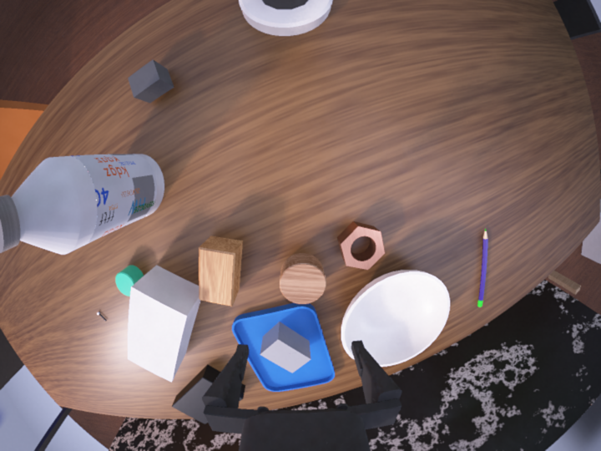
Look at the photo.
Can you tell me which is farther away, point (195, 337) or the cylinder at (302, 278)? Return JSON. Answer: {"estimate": "point (195, 337)"}
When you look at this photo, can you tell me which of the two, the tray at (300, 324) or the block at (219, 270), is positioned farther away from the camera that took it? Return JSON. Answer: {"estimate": "tray"}
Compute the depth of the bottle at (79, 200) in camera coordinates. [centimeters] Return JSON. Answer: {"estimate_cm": 10.6}
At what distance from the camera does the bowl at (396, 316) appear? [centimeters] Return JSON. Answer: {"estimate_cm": 26.0}
